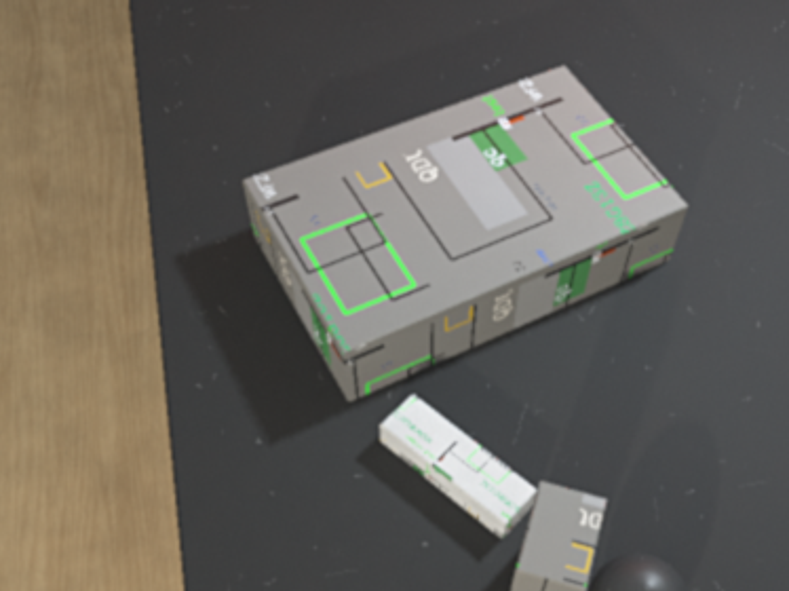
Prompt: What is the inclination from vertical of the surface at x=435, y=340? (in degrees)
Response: 0°.

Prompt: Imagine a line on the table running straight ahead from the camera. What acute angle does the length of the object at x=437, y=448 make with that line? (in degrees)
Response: 46°.

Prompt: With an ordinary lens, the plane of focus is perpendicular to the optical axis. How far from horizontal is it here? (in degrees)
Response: 37°.

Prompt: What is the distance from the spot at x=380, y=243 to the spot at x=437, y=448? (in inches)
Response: 4 inches.

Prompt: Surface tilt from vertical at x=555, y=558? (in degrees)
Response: 90°.

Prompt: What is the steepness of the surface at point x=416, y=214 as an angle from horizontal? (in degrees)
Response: 0°.

